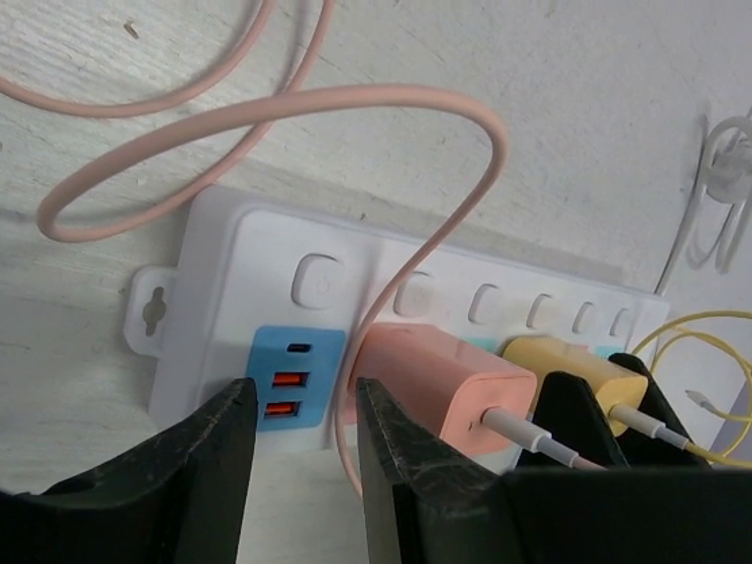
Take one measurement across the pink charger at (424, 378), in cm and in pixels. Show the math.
Physical size: about 4.3 cm
Edge pixels: (359, 348), (489, 409)
Size in the image = sqrt((489 - 359)^2 + (409 - 348)^2) = 144 px
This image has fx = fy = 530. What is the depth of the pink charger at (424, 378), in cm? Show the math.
Depth = focal length * physical size / size in the image = 530 * 4.3 / 144 = 15.8 cm
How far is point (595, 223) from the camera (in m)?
0.29
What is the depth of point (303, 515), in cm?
23.5
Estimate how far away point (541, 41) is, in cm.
21.5
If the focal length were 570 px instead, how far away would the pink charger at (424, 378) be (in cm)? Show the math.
Depth = focal length * physical size / size in the image = 570 * 4.3 / 144 = 17.0 cm
